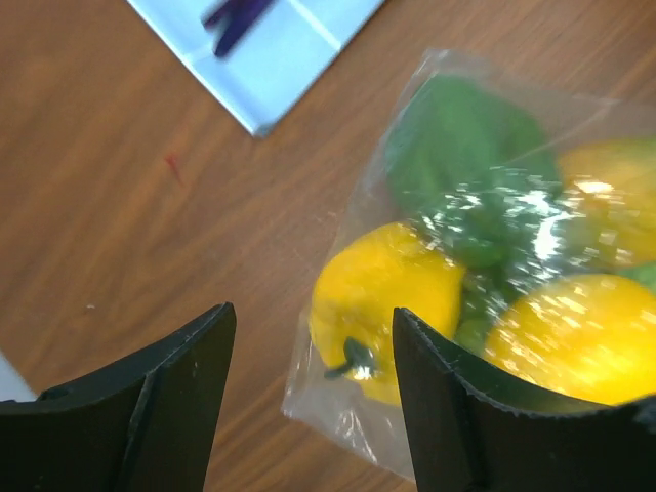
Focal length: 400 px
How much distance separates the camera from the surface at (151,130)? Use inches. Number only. 11.6
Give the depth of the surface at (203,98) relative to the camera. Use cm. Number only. 28.5
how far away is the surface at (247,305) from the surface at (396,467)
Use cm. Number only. 15.5
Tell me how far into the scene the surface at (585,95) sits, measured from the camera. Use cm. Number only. 23.4
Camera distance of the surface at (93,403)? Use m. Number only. 0.064
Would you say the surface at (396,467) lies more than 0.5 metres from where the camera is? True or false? False
